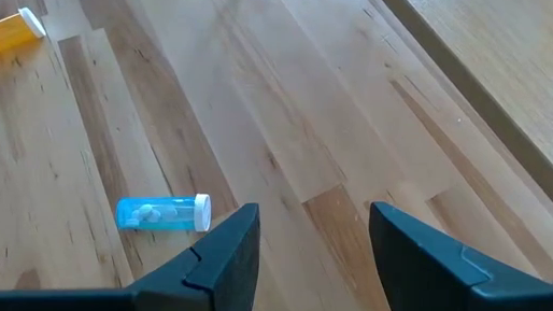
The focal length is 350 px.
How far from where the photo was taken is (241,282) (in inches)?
3.06

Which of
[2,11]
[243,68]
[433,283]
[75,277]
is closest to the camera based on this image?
[433,283]

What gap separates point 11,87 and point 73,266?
0.178m

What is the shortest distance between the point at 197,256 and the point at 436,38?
0.149m

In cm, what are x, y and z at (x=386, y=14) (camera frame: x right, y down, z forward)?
(11.9, -15.1, 37.0)

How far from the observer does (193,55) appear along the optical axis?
0.336 m

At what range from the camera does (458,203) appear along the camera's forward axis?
276mm

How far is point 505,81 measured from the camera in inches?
5.82

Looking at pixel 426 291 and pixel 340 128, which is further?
pixel 340 128

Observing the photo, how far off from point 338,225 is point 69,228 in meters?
0.200

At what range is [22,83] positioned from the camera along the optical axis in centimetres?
31.5

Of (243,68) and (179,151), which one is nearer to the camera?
(179,151)

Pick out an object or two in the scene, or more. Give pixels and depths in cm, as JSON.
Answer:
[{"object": "blue bottle", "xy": [164, 212], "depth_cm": 25.0}]

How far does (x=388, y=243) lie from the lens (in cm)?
8.9

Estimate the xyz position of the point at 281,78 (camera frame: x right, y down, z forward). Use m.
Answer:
(0.005, -0.073, 0.327)

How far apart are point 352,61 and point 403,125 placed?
0.269 feet

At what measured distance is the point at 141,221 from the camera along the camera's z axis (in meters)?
0.250

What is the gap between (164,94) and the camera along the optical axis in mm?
315
